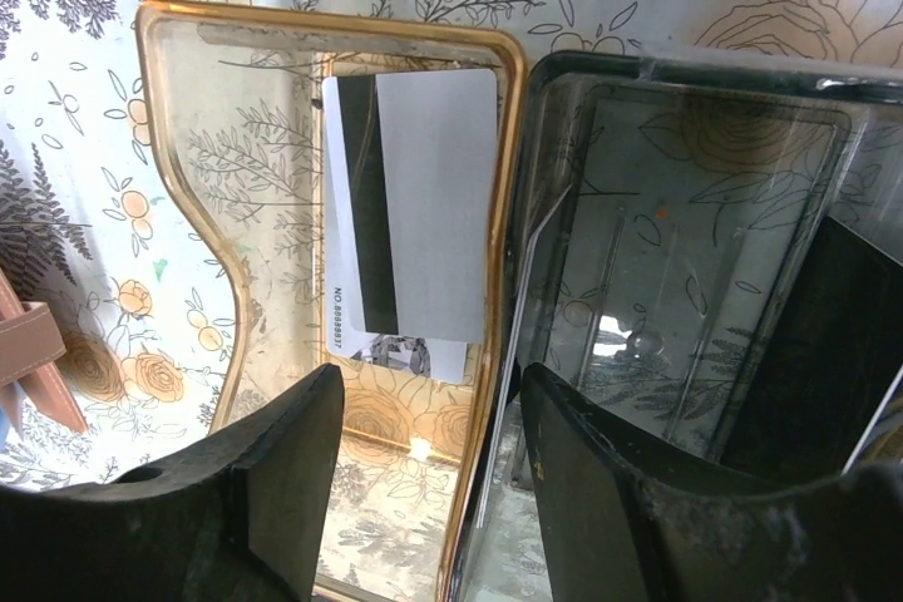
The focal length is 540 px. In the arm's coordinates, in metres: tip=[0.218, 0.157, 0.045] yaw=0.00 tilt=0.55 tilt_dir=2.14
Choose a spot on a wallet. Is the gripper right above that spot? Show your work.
Wallet: pixel (5, 326)
Spot straight below the gripper: (465, 320)
Error right in the image ~ -0.163 m
Error up in the image ~ -0.008 m
Image right, in the arm's axes = (cos(yaw), sin(yaw)) = (cos(0.00), sin(0.00)) = (1.000, 0.000)
Image up, in the arm's axes = (-sin(yaw), cos(yaw)) = (0.000, 1.000)
Move = error right * image right + error up * image up = -0.163 * (1.000, 0.000) + (-0.008) * (0.000, 1.000) = (-0.163, -0.008) m
New position = tip + move = (0.218, 0.157) + (-0.163, -0.008) = (0.055, 0.149) m
Distance to move = sqrt((-0.163)**2 + (-0.008)**2) = 0.163 m
Lined up (within 0.02 m)? 0.163 >= 0.02, so no
